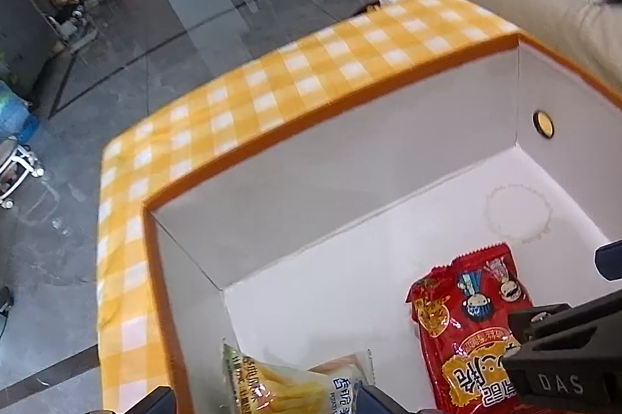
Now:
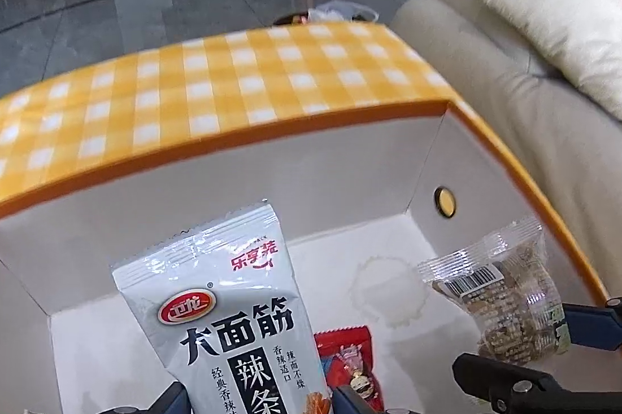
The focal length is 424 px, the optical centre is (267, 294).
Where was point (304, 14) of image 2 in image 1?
[375, 3]
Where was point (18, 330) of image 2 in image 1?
[199, 296]
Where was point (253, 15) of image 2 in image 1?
[329, 16]
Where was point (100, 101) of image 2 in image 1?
[221, 113]
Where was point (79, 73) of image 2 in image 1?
[193, 94]
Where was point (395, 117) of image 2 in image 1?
[479, 56]
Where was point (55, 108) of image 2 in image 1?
[180, 127]
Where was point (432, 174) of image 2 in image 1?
[526, 103]
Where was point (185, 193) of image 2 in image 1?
[326, 153]
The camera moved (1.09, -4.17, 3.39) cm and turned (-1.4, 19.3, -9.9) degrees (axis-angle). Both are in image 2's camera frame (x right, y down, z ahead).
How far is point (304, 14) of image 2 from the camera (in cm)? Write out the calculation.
In image 1: (375, 3)
Lens distortion: too large to triangulate
Depth by eye ~ 79.5 cm
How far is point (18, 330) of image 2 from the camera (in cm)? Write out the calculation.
In image 1: (199, 296)
Lens distortion: too large to triangulate
Depth by eye ~ 21.4 cm
